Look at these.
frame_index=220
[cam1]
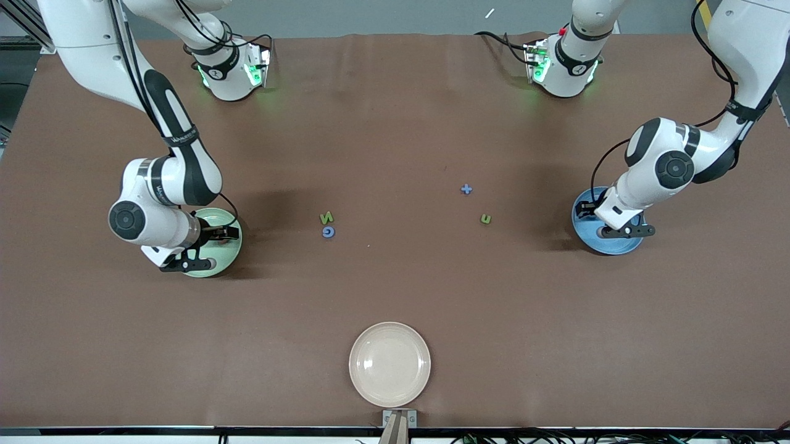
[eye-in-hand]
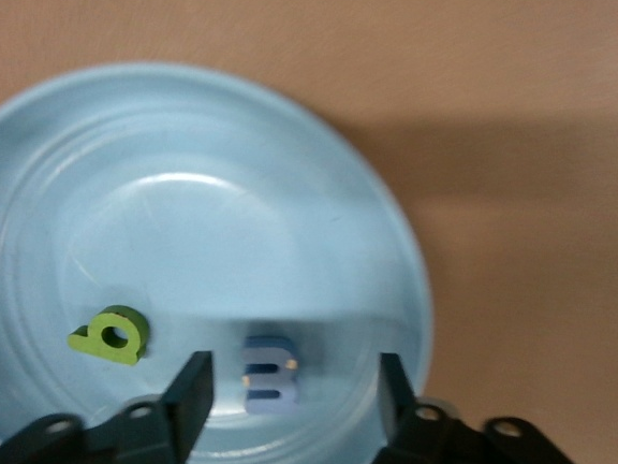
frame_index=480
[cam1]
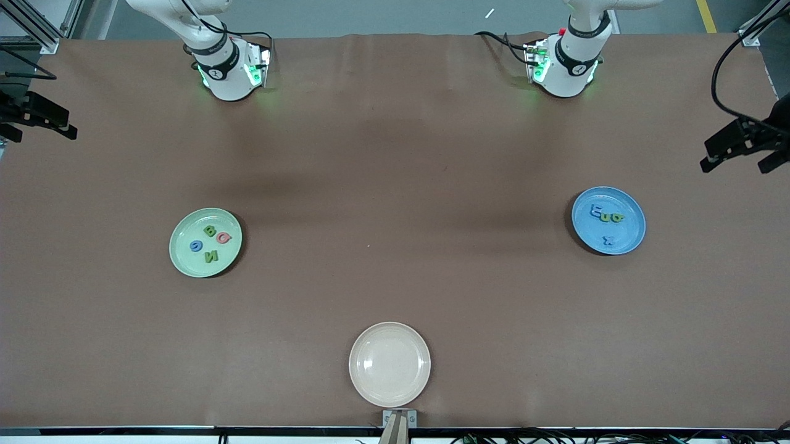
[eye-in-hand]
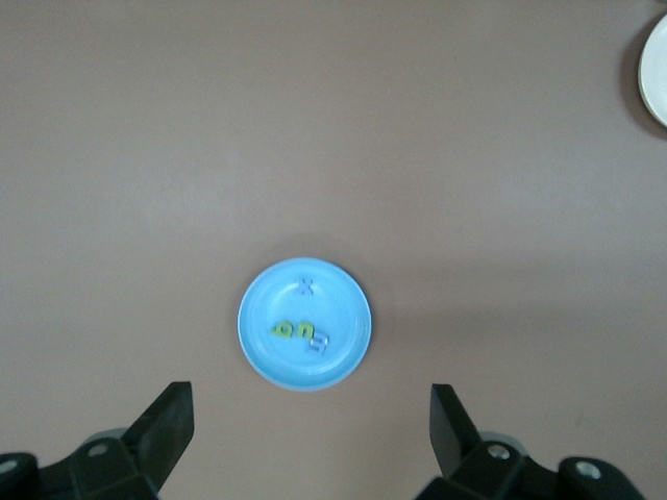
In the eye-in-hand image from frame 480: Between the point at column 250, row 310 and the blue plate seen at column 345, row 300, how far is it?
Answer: approximately 145 millimetres
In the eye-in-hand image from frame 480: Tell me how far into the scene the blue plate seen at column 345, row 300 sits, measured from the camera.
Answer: approximately 621 millimetres
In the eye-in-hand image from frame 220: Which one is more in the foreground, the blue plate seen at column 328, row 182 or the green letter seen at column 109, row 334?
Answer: the blue plate
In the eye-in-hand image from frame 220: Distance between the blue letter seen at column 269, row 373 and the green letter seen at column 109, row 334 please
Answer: approximately 72 millimetres
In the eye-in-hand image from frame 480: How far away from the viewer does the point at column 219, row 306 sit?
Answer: approximately 625 millimetres
